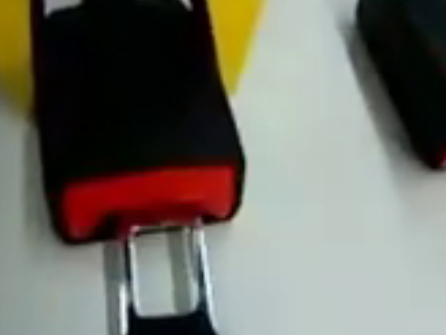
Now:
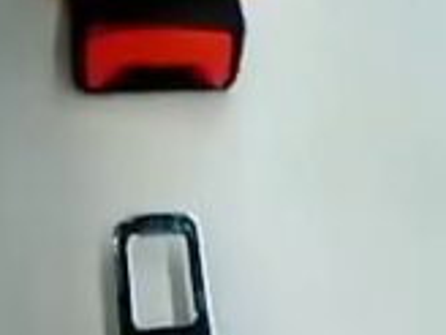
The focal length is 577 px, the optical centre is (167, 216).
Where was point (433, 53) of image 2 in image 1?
out of view
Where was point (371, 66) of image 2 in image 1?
out of view
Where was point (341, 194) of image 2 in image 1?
out of view
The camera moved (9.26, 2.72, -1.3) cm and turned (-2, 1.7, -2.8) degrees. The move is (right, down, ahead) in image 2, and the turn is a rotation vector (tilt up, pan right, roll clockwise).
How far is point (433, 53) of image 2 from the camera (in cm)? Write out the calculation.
Match in image 1: out of view, so can't triangulate
Depth by eye ≈ 19.4 cm
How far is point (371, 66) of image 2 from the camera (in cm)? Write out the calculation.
Match in image 1: out of view, so can't triangulate
Depth by eye ≈ 18.9 cm
